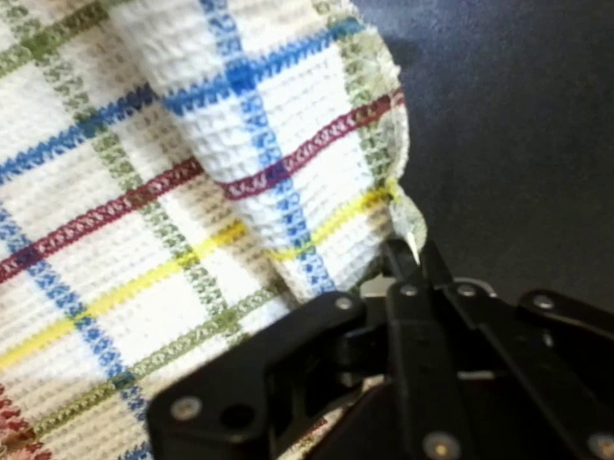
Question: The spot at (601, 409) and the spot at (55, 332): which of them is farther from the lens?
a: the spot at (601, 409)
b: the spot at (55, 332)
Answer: b

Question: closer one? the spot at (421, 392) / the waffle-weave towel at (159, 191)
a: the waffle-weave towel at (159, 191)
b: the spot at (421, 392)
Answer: b

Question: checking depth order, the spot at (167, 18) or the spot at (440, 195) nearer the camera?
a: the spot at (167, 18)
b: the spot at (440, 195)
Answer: a

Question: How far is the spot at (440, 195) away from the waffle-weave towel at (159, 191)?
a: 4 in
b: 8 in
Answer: a

